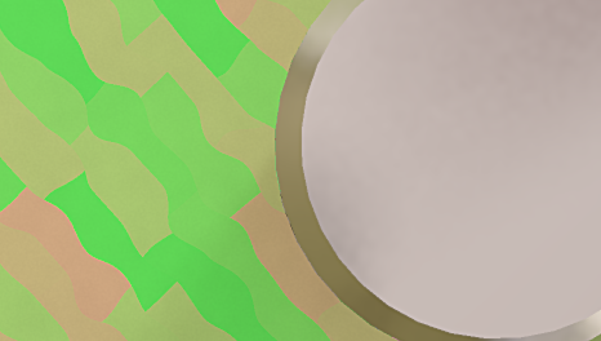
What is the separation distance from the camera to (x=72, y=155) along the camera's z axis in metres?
0.27

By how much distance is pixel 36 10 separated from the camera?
269 mm

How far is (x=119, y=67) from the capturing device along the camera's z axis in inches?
10.58

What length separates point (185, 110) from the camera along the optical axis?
0.27 meters

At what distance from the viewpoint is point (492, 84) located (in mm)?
146

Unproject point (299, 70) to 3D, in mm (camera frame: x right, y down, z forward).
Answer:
(0, -15, 148)

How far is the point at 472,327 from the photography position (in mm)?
144

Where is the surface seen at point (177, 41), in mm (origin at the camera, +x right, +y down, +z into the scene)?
(-34, -35, 269)

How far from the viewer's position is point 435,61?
146mm

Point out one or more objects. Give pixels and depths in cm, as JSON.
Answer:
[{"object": "can", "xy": [493, 145], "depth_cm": 14.6}]

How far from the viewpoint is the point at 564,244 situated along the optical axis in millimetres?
145
